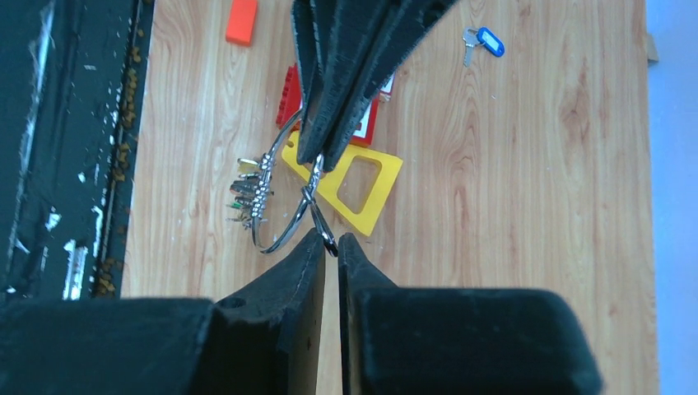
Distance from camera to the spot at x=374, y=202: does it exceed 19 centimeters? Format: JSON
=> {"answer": true}
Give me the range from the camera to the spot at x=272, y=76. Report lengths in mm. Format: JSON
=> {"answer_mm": 381}
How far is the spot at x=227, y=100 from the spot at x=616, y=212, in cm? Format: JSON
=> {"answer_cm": 55.8}
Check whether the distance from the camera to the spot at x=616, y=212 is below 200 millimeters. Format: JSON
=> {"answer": false}
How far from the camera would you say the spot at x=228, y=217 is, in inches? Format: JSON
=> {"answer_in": 14.0}
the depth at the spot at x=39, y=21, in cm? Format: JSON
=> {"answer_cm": 31.9}
